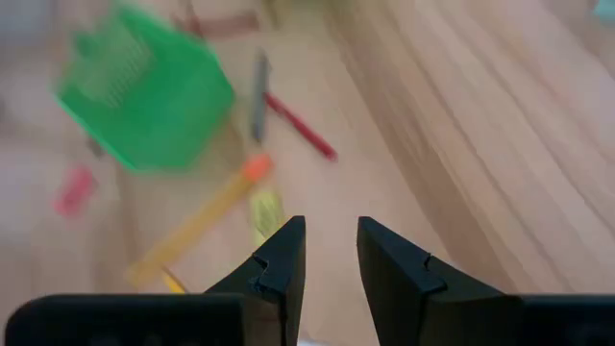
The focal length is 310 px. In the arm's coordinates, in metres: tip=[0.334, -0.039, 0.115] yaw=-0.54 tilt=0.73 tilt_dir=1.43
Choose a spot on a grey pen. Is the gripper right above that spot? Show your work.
Grey pen: at (261, 73)
Spot straight below the gripper: (377, 250)
Offset right in the image ≈ -0.093 m
Offset up in the image ≈ 0.161 m
Image right, in the arm's axes = (cos(yaw), sin(yaw)) = (cos(-0.54), sin(-0.54)) = (0.858, -0.514)
Image up, in the arm's axes = (-sin(yaw), cos(yaw)) = (0.514, 0.858)
Move = offset right × image right + offset up × image up = -0.093 × (0.858, -0.514) + 0.161 × (0.514, 0.858) = (0.003, 0.186) m
Goal = tip + move = (0.334, -0.039) + (0.003, 0.186) = (0.337, 0.147) m
Length of the move = √(0.003² + 0.186²) = 0.186 m
Lined up (within 0.02 m)? 0.186 ≥ 0.02, so no
